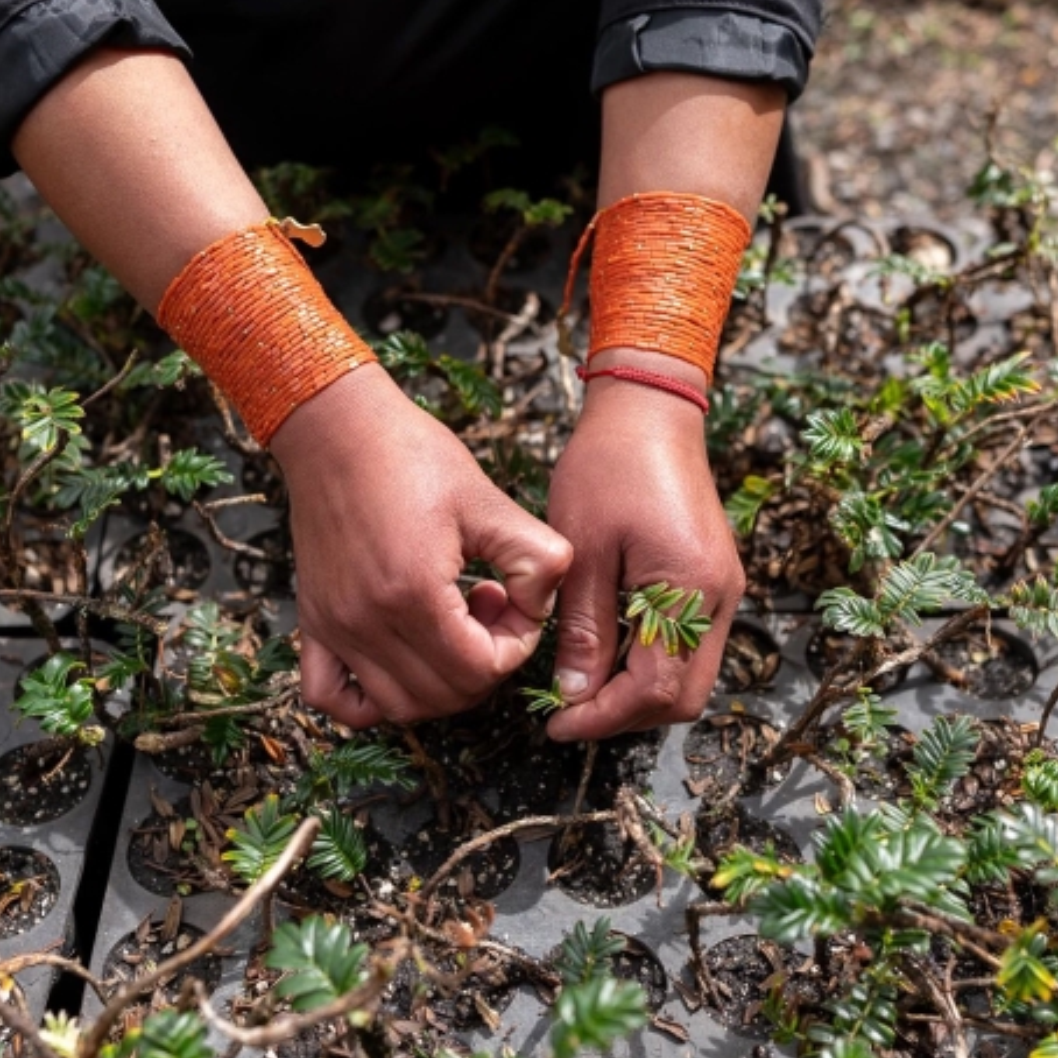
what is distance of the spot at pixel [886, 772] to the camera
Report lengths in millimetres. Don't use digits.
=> Nine hundred eight millimetres.
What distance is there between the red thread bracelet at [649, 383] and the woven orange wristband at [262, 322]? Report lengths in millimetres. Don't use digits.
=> One hundred seventy-three millimetres.
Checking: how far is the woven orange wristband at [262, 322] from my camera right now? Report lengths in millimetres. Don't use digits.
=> Eight hundred seventy-nine millimetres.
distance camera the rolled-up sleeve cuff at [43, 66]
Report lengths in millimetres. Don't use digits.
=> Eight hundred ninety-seven millimetres.
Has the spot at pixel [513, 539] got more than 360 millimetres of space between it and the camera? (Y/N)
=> Y.
